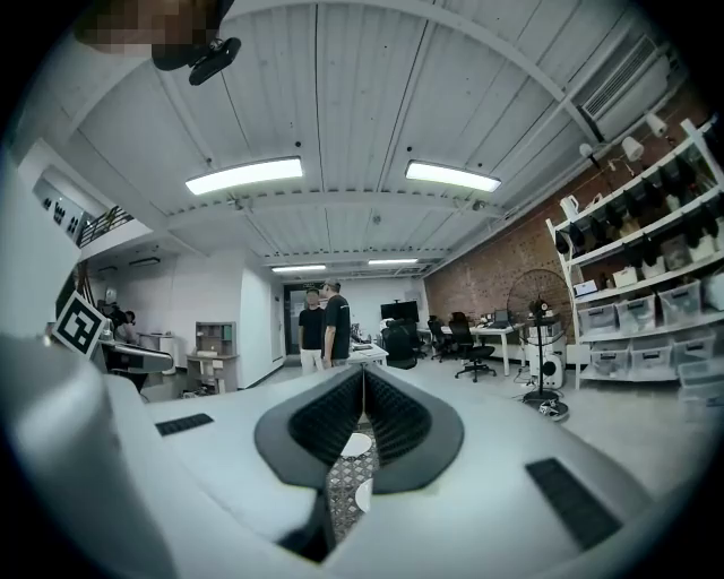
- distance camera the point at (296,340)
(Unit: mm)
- Estimated at 5319 mm.
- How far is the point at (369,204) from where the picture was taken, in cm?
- Maybe 218.1 cm.
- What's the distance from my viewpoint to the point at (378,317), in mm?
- About 5408 mm from the camera.
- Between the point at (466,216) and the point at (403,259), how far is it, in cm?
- Around 170.8 cm, point to point.
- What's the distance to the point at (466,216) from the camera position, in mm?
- About 2926 mm.
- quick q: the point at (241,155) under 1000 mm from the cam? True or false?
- False
